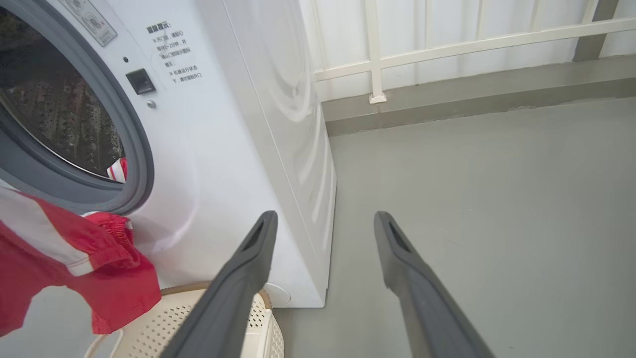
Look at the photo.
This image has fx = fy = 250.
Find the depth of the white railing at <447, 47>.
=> 80.9 cm
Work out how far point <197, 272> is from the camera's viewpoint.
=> 40.1 cm
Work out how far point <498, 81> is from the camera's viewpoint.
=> 81.7 cm
